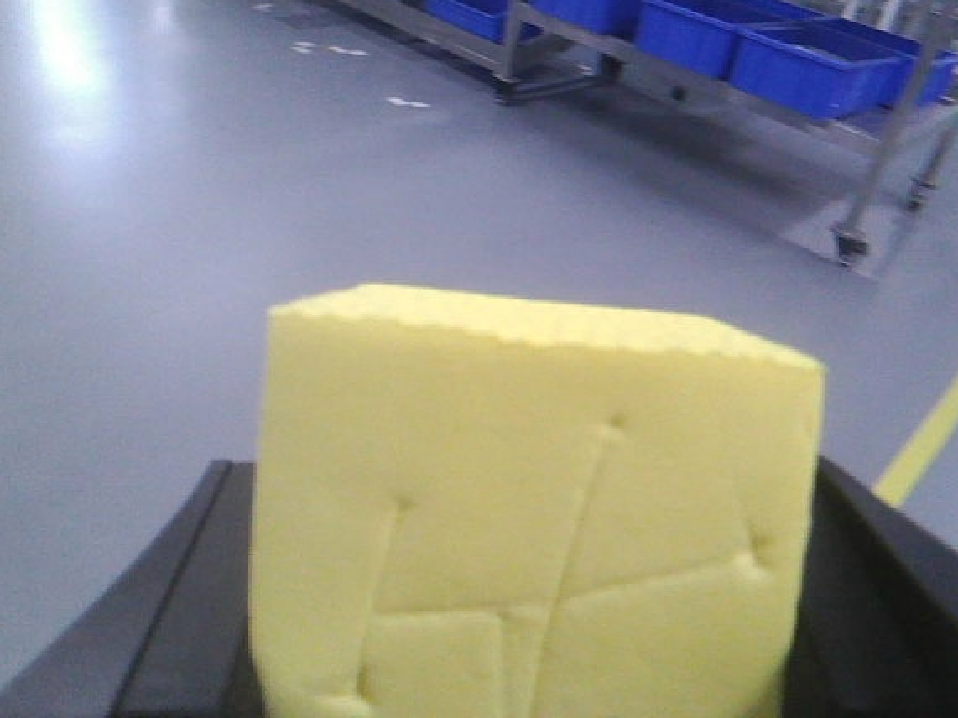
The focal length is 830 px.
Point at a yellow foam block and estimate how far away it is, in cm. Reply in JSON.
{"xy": [537, 433], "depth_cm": 8.2}
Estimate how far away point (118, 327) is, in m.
1.673
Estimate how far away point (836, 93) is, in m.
2.231
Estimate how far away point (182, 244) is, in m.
1.981
